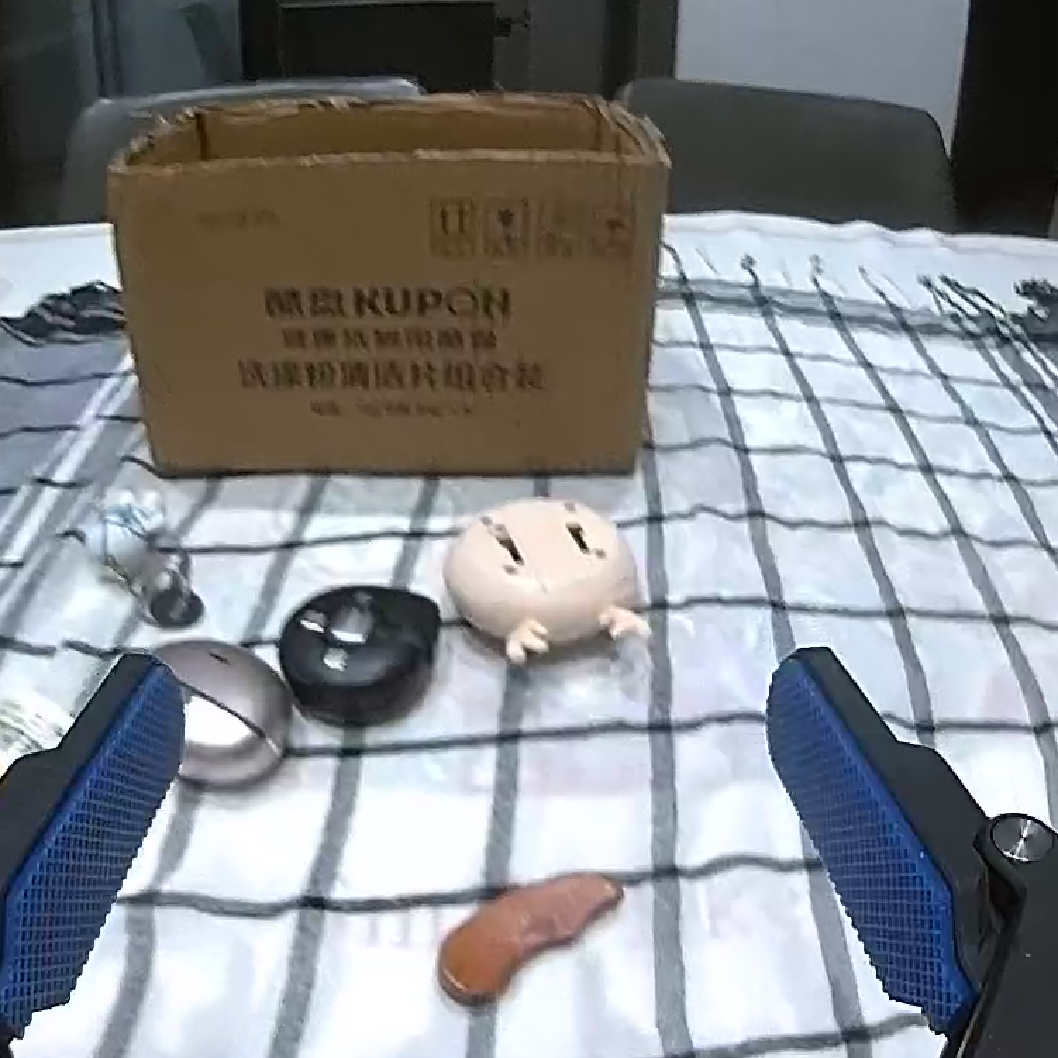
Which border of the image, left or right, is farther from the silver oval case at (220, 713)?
right
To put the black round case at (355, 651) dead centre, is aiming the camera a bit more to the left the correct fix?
yes
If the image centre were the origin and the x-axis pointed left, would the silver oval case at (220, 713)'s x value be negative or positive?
positive
